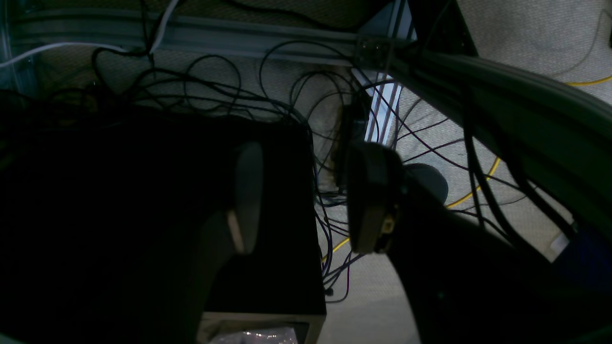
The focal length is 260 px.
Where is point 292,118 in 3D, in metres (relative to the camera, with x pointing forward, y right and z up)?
(0.703, -0.051, 0.153)

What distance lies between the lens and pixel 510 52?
0.73 metres

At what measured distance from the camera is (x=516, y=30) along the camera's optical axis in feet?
2.31

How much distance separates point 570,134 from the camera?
0.650ft

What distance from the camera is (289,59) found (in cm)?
59.1

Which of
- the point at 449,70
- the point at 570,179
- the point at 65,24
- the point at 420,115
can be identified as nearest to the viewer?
the point at 570,179

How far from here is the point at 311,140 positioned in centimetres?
71.1

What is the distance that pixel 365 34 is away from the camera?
58.5 centimetres

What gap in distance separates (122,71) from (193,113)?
188 millimetres

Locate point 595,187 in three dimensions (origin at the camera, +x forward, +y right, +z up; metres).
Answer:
(0.179, 0.200, -0.009)

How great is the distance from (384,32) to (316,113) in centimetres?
24.8

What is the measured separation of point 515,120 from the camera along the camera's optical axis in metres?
0.24

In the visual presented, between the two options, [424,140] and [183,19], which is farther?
[424,140]

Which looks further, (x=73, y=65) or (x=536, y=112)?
(x=73, y=65)

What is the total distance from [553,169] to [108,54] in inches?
33.31

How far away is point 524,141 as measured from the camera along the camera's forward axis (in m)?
0.24

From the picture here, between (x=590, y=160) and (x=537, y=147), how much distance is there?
0.138 ft

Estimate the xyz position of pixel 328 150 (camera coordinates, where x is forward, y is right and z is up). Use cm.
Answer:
(75.6, 4.9, 7.0)

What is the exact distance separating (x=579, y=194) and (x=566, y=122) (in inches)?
2.28

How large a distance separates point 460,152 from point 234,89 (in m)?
0.69

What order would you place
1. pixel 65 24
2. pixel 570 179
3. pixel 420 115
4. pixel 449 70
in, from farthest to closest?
pixel 420 115 → pixel 65 24 → pixel 449 70 → pixel 570 179

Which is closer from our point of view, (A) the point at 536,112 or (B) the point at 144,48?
(A) the point at 536,112

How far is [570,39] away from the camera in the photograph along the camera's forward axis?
715 millimetres
